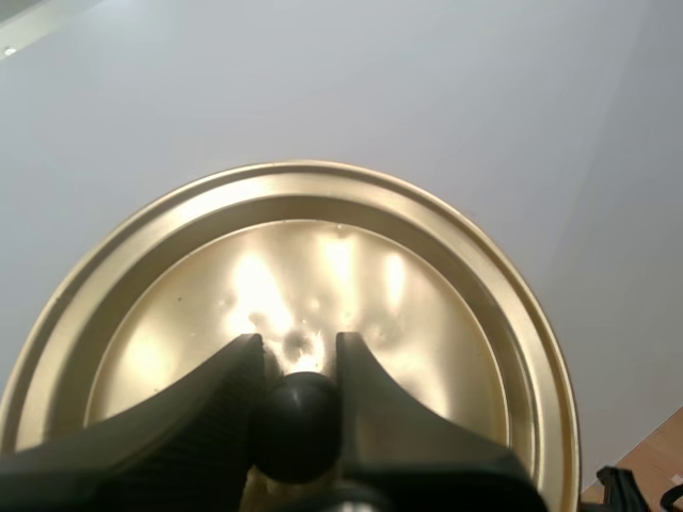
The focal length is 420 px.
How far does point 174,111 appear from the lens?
342mm

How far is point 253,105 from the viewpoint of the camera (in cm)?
35.9

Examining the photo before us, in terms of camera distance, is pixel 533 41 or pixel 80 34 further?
pixel 533 41

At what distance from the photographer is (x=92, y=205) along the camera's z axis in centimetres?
33.7

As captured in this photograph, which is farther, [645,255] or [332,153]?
[645,255]

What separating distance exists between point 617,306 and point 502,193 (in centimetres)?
24.3

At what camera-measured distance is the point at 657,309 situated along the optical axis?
0.560 meters

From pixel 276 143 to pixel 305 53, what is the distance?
82 mm

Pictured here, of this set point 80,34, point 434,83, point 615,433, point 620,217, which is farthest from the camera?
point 615,433

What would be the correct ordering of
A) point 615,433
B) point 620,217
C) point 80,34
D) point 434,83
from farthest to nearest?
point 615,433 → point 620,217 → point 434,83 → point 80,34

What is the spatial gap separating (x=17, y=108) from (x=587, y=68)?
54.8 centimetres

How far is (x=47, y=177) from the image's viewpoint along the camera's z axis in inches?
12.79

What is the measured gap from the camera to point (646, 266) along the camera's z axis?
0.539 meters

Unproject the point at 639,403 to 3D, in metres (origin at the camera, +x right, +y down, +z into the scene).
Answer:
(0.414, 0.212, 0.584)

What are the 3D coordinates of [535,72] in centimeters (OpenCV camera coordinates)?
(19.9, -19.6, 44.0)

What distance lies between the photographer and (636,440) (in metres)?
0.596

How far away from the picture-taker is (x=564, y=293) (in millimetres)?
507

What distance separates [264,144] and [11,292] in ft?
0.784

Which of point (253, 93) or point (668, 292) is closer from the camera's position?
point (253, 93)

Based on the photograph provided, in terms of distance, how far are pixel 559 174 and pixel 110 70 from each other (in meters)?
0.458

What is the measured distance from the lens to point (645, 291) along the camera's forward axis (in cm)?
54.6

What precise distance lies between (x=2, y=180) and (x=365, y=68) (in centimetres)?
31.2

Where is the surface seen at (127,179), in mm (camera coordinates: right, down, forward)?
(-183, -62, 341)
